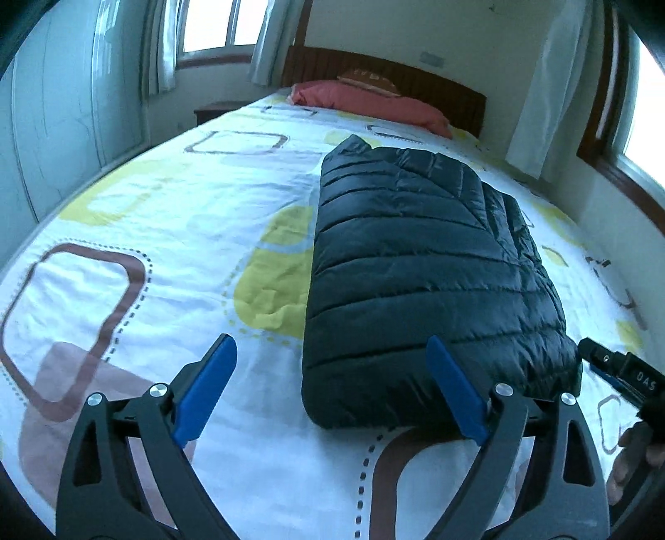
> I want to know how far the surface at (289, 325) is from the camera.
a) 3 cm
b) 22 cm
c) 6 cm
d) 12 cm
b
> From this vantage point, how far off is the surface at (275, 53)?
a) 60 cm
b) 119 cm
b
> Of the surface at (251, 367) and the surface at (471, 113), is the latter farther from the camera?
a) No
b) Yes
b
